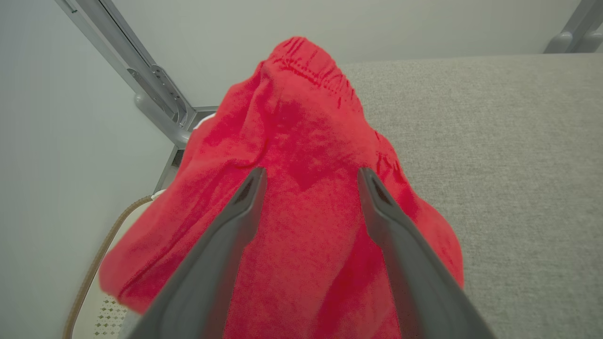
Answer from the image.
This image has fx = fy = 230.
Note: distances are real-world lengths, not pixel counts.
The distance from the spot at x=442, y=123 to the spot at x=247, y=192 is 19 cm.
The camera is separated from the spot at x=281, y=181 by 12 cm.
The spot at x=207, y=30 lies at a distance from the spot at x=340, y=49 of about 31 cm.
